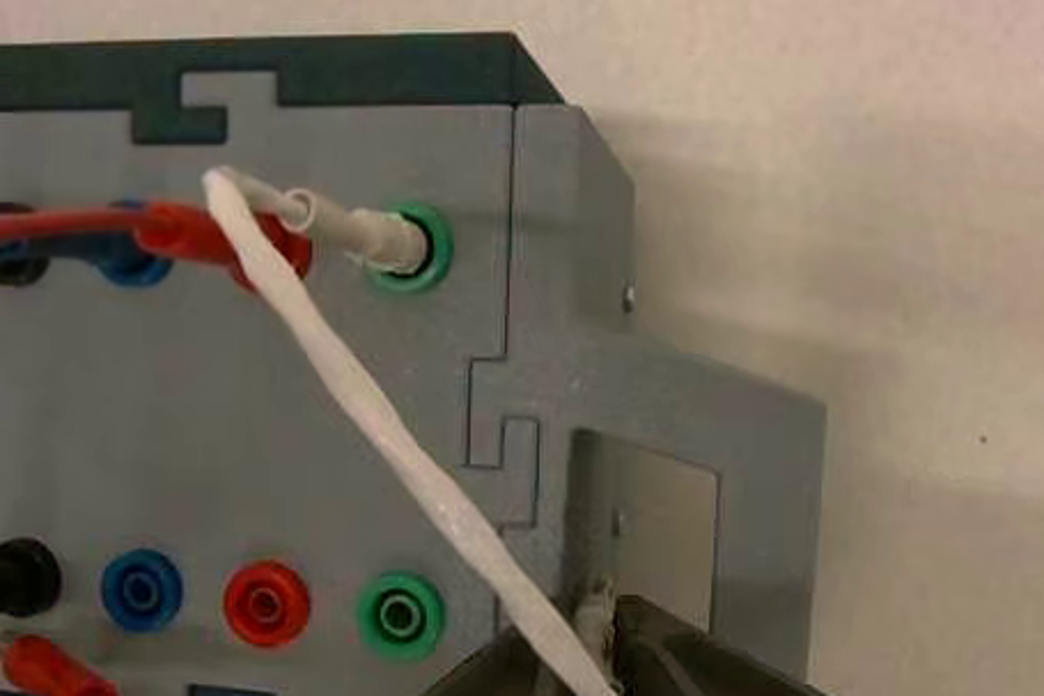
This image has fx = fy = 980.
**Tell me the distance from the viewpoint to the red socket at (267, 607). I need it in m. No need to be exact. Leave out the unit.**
0.16

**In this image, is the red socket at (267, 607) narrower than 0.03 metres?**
Yes.

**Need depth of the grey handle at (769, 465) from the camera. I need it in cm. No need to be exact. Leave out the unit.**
14

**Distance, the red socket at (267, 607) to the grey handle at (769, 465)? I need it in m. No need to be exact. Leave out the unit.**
0.08

